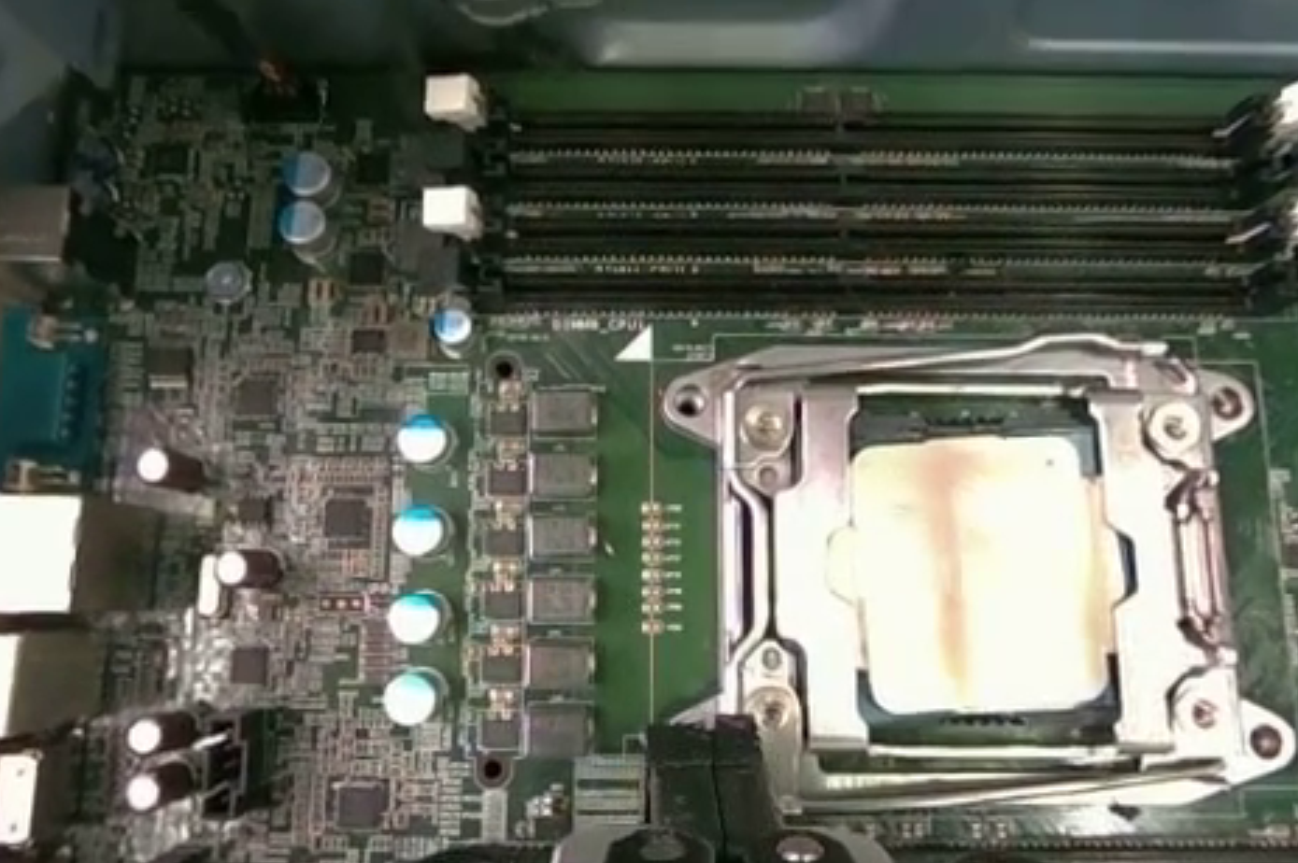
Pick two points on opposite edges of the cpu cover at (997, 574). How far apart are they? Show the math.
Real size ≈ 8.3 cm
Edges: (723, 585), (1224, 565)
Size in the image = sqrt((1224 - 723)^2 + (585 - 565)^2) = 501 px
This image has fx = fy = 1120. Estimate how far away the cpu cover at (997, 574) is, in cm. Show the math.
Depth = focal length * real size / size in the image = 1120 * 8.3 / 501 = 18.6 cm
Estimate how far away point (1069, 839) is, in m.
0.176
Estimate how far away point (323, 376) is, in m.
0.193
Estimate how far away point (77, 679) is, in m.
0.172
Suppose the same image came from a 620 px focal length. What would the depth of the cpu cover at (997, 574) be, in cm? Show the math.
Depth = focal length * real size / size in the image = 620 * 8.3 / 501 = 10.3 cm
